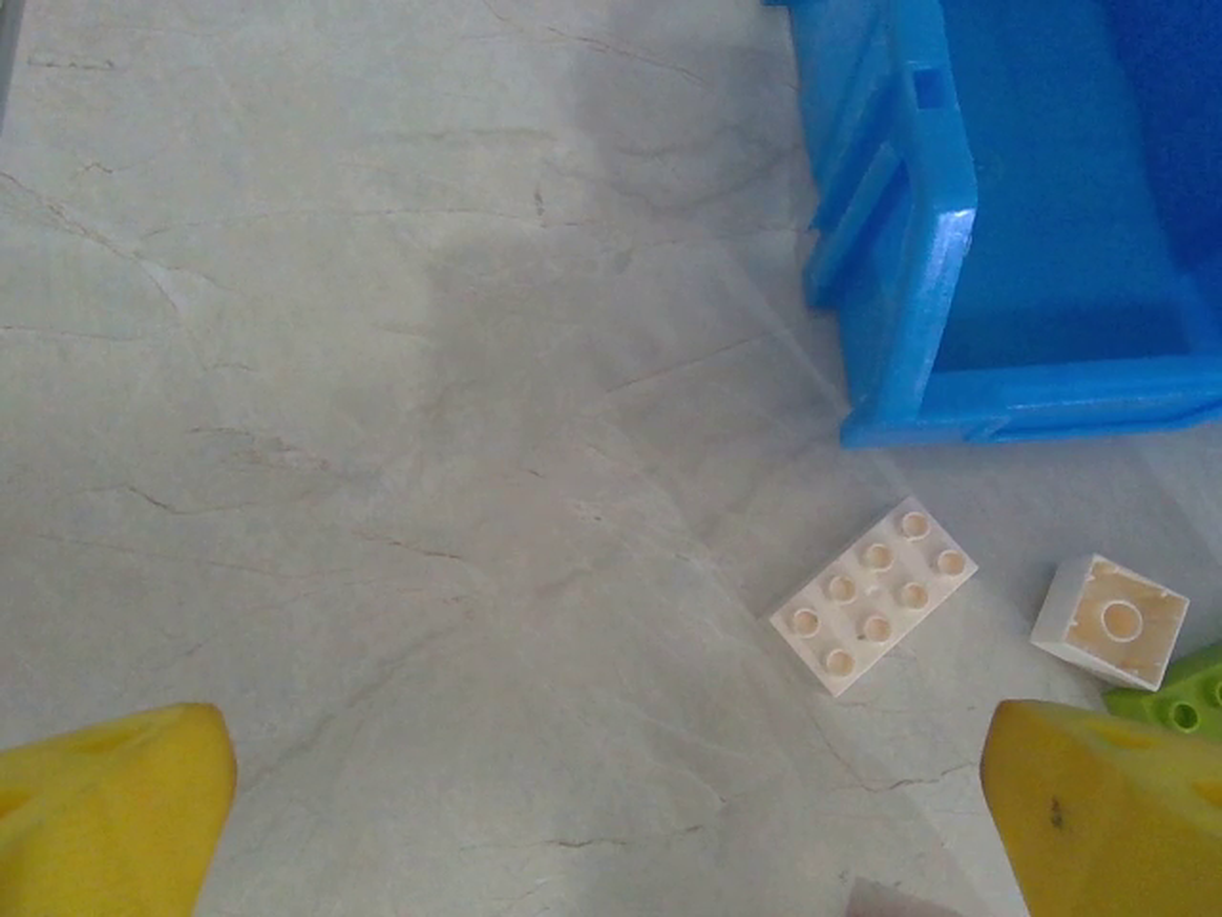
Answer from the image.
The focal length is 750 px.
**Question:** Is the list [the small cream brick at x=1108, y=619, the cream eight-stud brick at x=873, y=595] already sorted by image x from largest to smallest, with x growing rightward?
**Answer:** Yes.

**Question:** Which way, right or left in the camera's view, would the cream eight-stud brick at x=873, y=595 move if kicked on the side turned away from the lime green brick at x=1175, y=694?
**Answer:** Right.

